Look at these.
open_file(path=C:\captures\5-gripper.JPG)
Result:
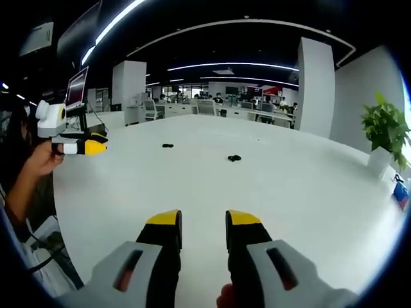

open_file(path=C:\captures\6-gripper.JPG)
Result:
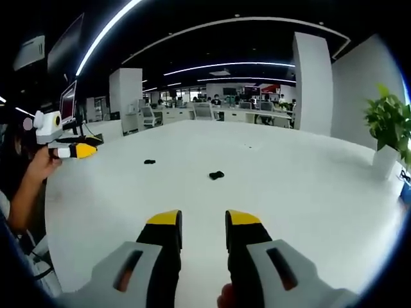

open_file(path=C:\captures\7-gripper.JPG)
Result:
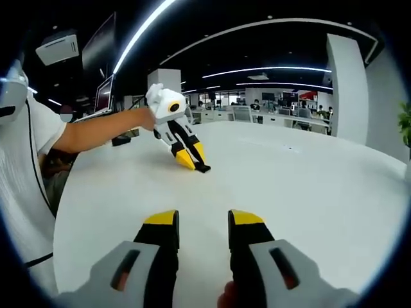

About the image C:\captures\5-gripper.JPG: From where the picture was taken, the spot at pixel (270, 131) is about 69.1 centimetres away.
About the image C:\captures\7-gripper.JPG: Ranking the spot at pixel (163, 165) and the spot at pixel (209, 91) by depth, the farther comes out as the spot at pixel (209, 91).
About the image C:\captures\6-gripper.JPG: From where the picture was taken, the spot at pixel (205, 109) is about 234.6 centimetres away.
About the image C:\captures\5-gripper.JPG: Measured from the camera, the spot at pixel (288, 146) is 45.9 centimetres away.
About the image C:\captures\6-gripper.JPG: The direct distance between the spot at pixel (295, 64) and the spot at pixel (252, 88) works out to 231.9 centimetres.
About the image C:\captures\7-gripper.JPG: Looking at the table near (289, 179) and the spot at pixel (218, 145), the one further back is the spot at pixel (218, 145).
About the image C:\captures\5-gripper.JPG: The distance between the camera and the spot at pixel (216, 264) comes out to 10.2 centimetres.
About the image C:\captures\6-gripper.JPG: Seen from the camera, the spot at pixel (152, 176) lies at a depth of 30.5 centimetres.
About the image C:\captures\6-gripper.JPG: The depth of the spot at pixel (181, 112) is 274.6 centimetres.
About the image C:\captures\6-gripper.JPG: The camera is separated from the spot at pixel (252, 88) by 397.5 centimetres.
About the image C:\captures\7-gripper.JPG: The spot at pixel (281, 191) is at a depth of 19.1 centimetres.
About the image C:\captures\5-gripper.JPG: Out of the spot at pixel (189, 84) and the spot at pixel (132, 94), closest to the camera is the spot at pixel (132, 94).
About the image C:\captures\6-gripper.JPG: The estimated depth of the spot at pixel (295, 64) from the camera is 171.0 centimetres.
